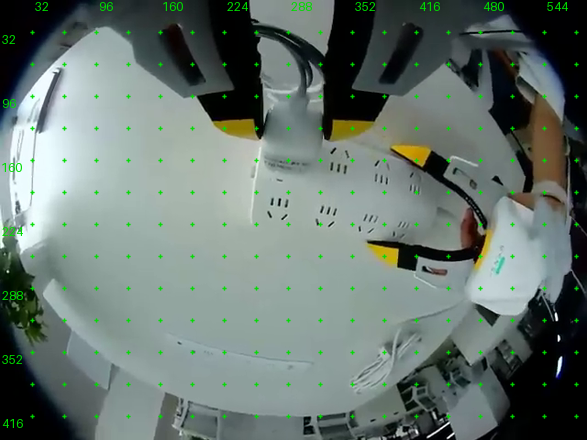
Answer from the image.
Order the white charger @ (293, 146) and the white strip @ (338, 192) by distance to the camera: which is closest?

white charger

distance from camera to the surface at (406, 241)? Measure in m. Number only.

0.199

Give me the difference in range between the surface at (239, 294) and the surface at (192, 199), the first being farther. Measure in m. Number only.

0.046

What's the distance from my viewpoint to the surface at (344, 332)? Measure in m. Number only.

0.280

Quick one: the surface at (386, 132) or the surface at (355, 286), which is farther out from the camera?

surface at (355, 286)

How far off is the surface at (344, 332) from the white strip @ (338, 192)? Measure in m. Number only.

0.244

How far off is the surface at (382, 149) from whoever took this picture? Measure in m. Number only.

0.185

